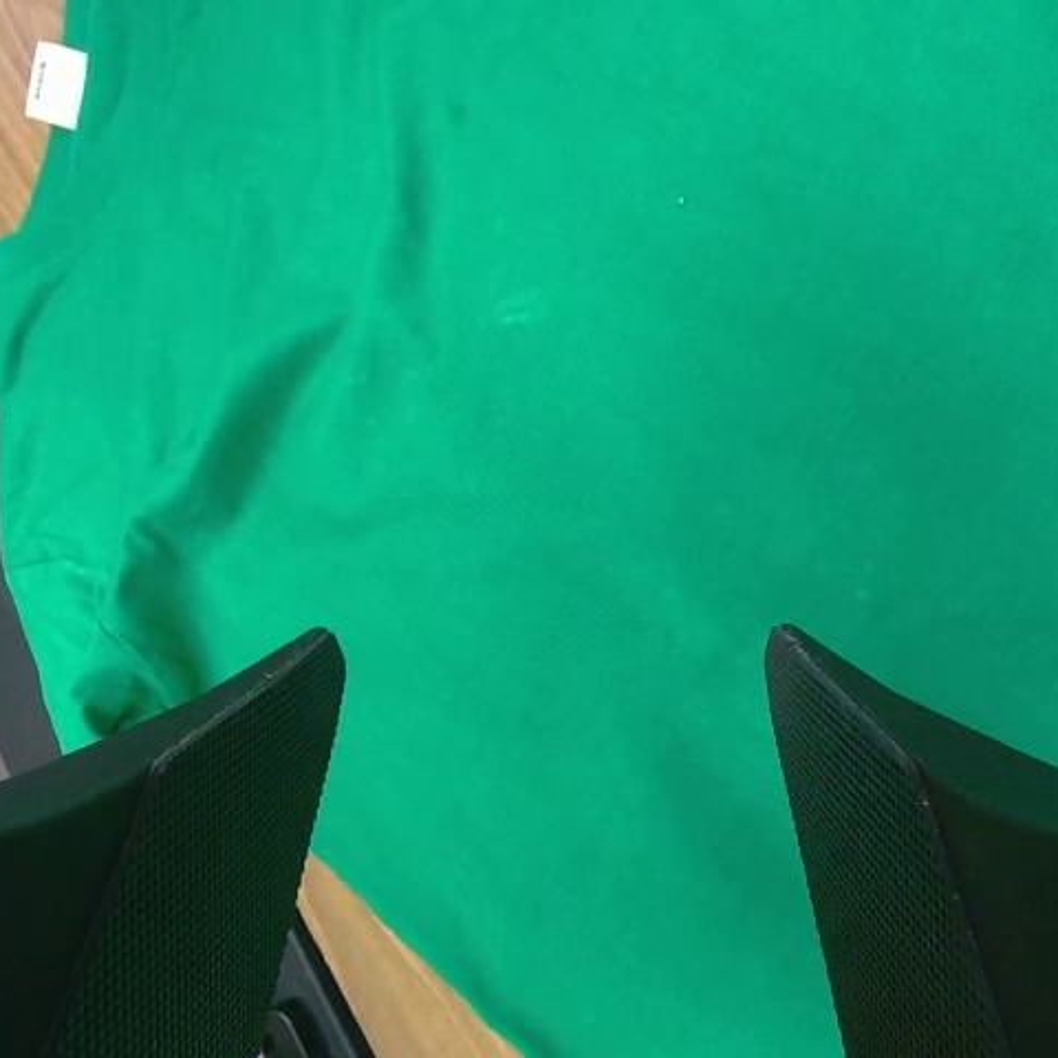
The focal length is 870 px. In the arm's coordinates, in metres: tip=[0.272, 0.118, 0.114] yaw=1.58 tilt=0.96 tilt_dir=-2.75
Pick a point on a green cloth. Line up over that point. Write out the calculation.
Green cloth: at (536, 347)
Spot straight below the gripper: (736, 600)
Gap right in the picture ≈ -0.061 m
Gap up in the picture ≈ 0.077 m
Picture right, in the arm's axes = (cos(yaw), sin(yaw)) = (cos(1.58), sin(1.58)) = (-0.009, 1.000)
Picture up, in the arm's axes = (-sin(yaw), cos(yaw)) = (-1.000, -0.009)
Move = gap right · picture right + gap up · picture up = -0.061 · (-0.009, 1.000) + 0.077 · (-1.000, -0.009) = (-0.076, -0.062) m
Goal = tip + move = (0.272, 0.118) + (-0.076, -0.062) = (0.196, 0.056) m
Distance to move = √((-0.076)² + (-0.062)²) = 0.098 m
Already lined up (within 0.02 m)? 0.098 ≥ 0.02, so no
